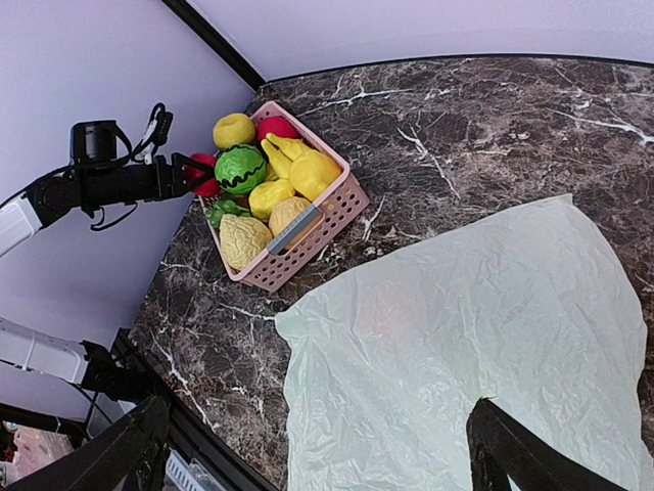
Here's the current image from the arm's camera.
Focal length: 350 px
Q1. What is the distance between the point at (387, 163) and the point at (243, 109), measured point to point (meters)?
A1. It's about 0.546 m.

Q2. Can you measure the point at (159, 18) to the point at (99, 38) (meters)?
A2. My estimate is 0.158 m.

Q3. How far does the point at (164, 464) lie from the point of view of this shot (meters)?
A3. The camera is 0.086 m from the point at (164, 464).

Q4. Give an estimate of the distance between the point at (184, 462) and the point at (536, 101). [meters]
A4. It comes to 0.749 m.

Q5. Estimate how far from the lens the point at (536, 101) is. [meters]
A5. Looks like 0.391 m.

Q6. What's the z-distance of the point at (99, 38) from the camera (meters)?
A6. 0.556 m.

